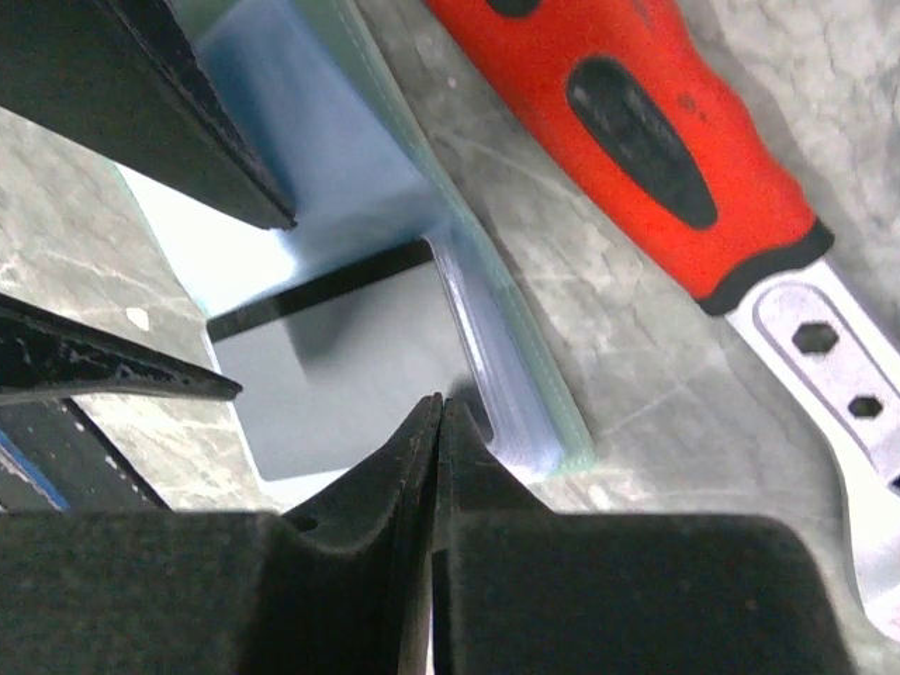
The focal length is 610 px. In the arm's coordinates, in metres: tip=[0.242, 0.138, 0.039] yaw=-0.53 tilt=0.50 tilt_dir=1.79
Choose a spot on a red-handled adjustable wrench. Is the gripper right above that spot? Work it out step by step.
Red-handled adjustable wrench: pixel (591, 63)
Spot straight below the gripper: (453, 391)
Gap right in the picture: about 0.026 m
Gap up in the picture: about 0.078 m
Picture right, in the arm's axes = (cos(yaw), sin(yaw)) = (cos(-0.53), sin(-0.53)) = (0.863, -0.506)
Picture up, in the arm's axes = (-sin(yaw), cos(yaw)) = (0.506, 0.863)
Move = gap right * picture right + gap up * picture up = 0.026 * (0.863, -0.506) + 0.078 * (0.506, 0.863) = (0.062, 0.054) m
Target = tip + move = (0.242, 0.138) + (0.062, 0.054) = (0.304, 0.192) m
Distance to move = sqrt(0.062^2 + 0.054^2) = 0.082 m
Lined up (within 0.02 m)? 0.082 >= 0.02, so no
